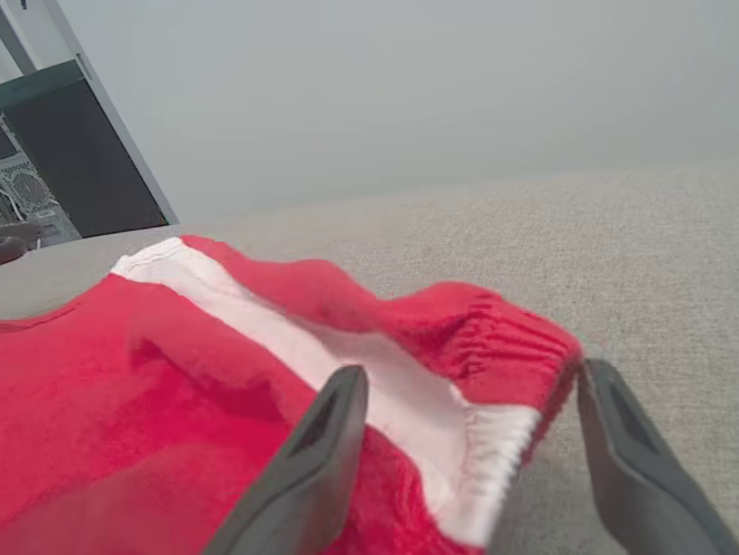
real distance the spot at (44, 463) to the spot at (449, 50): 561 millimetres
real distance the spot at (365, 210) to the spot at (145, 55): 577 millimetres
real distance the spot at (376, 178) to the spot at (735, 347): 621 millimetres
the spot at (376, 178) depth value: 739 millimetres
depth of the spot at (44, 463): 174 millimetres
